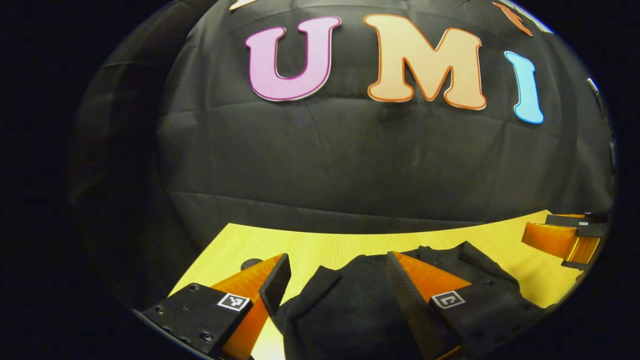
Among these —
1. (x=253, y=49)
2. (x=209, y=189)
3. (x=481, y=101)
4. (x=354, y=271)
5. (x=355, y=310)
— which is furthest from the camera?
(x=209, y=189)

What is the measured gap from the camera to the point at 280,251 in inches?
12.45

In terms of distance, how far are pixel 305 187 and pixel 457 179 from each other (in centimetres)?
42.2

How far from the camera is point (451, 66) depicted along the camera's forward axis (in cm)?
28.9

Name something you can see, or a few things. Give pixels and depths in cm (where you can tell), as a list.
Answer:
- yellow table [316,243]: 34.5 cm
- garment [345,318]

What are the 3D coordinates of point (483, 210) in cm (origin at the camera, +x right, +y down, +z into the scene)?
(47.6, 10.9, 37.8)

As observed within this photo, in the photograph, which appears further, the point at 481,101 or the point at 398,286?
the point at 481,101

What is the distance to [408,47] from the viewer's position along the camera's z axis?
11.65 inches

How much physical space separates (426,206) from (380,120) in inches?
11.63

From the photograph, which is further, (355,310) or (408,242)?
(408,242)

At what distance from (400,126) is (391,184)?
16.9cm

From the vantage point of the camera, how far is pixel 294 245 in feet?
1.10

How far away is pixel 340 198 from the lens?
1.622 feet

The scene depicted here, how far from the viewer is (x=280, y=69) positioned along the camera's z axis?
40.8 cm

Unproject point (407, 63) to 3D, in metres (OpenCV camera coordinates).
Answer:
(0.199, -0.314, 0.317)

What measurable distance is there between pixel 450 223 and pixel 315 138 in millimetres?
480

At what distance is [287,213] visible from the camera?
0.54m

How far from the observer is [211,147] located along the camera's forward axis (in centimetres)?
51.5
